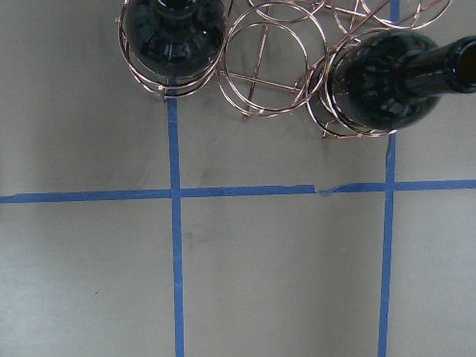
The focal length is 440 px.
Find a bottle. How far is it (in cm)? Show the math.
Position in the image: (390, 79)
Edge pixels: (392, 31), (431, 109)
Apparent size = sqrt((431 - 392)^2 + (109 - 31)^2) = 87 px
Physical size ≈ 6.1 cm
Depth = focal length * physical size / apparent size = 440 * 6.1 / 87 = 30.9 cm
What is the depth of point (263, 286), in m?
0.505
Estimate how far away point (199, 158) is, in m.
0.480
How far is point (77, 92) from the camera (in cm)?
46.5
